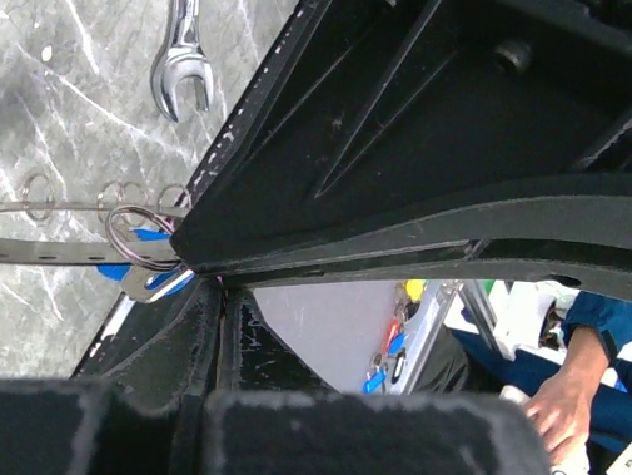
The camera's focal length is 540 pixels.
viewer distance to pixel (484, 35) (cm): 10.1
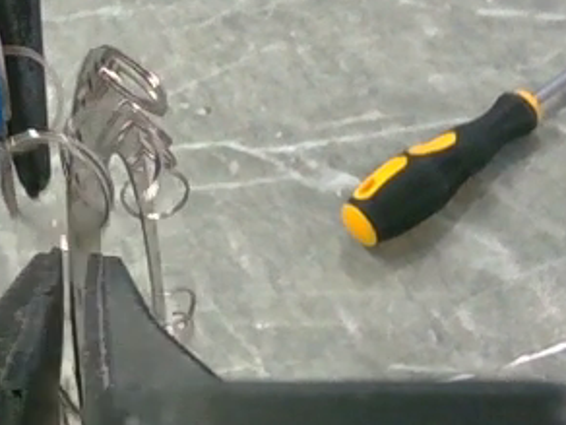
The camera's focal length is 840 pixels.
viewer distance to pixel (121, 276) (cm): 12.8
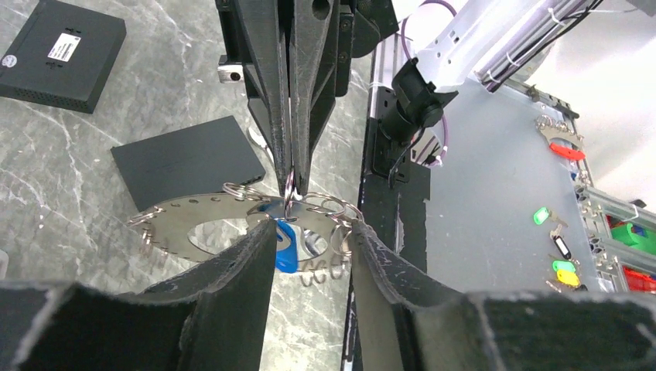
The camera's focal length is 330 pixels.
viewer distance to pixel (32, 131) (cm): 39.4
